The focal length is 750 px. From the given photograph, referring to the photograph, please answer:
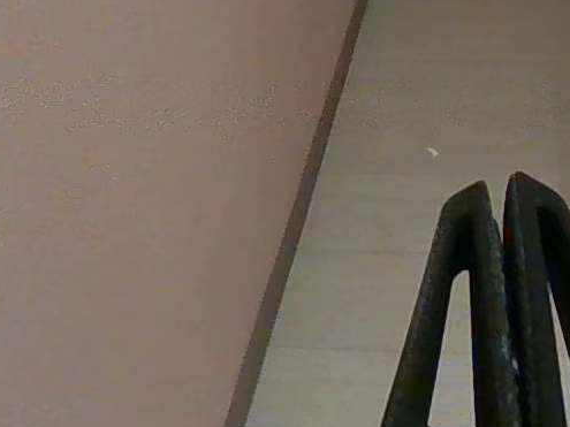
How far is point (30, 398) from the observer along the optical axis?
0.58 meters

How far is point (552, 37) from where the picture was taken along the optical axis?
1.52 m

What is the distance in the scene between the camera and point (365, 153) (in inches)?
53.03

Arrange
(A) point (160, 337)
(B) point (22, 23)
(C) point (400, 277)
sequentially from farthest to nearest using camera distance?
1. (C) point (400, 277)
2. (A) point (160, 337)
3. (B) point (22, 23)

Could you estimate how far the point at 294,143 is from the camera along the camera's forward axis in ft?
3.96

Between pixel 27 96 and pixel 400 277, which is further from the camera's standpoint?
pixel 400 277

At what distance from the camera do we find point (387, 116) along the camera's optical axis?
141.6cm

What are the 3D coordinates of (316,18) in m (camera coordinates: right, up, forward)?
(0.058, 0.334, 1.321)

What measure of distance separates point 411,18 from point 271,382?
959 mm

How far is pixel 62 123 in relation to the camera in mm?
609

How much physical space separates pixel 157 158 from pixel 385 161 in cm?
63.1

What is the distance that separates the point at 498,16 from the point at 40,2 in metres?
1.24

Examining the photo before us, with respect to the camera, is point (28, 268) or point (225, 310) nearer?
point (28, 268)

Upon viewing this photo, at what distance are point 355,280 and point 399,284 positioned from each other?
0.223 ft

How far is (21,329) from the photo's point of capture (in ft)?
1.85

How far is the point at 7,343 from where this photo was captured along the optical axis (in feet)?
1.81

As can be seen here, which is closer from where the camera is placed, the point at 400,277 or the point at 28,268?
the point at 28,268

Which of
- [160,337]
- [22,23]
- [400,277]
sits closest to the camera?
[22,23]

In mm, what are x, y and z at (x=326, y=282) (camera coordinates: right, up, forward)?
(65, -104, 1141)

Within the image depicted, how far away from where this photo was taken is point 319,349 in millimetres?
1053

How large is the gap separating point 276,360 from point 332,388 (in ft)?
0.31

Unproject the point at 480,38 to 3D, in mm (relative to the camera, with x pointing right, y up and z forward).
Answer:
(414, 372, 1560)

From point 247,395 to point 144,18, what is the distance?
0.50 meters
